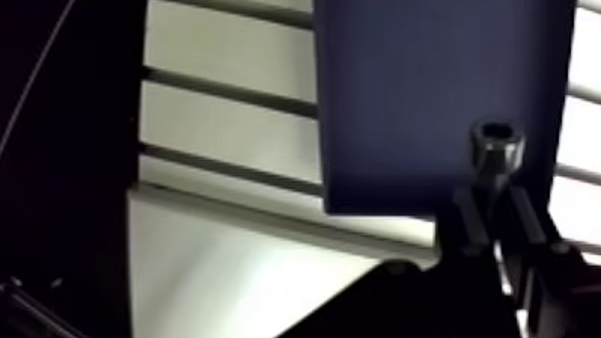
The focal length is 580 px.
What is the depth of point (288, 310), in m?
0.376
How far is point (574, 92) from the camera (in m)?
0.319
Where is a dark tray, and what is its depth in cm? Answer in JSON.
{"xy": [442, 59], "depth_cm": 30.0}
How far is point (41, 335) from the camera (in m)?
1.559
